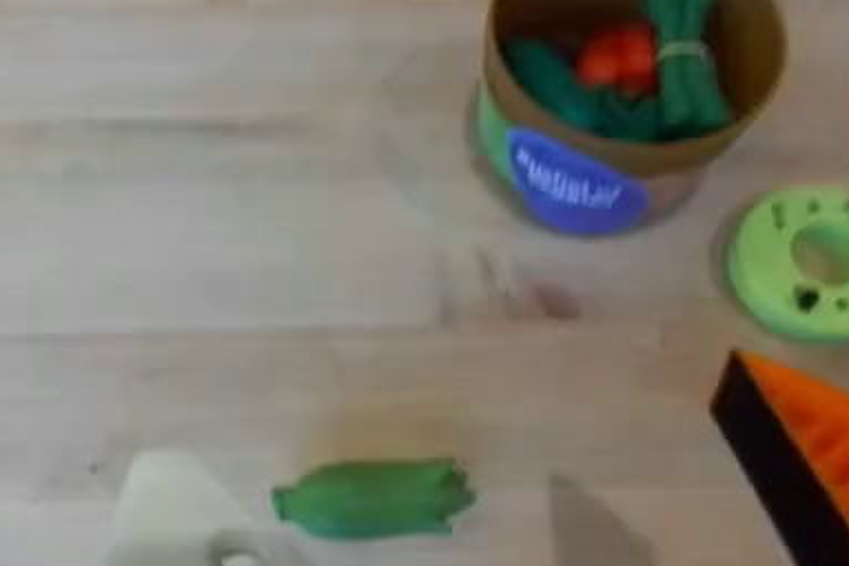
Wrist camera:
Input: How far does the green vegetable extend at its longest? Tell me briefly.
Output: I'd put the green vegetable at 9.3 cm.
Input: Tell me the distance between the green vegetable seen at (373, 500) and the green perforated round disc seen at (823, 265). Tell me briefly.
Output: ~27.6 cm
Input: Which of the green vegetable or the green perforated round disc is the shorter distance from the camera? Tell me briefly.
Output: Looks like the green vegetable.
Input: will need to grip the green vegetable, how wide is it
Tell me briefly.
Output: About 3.5 cm, judging by the image.
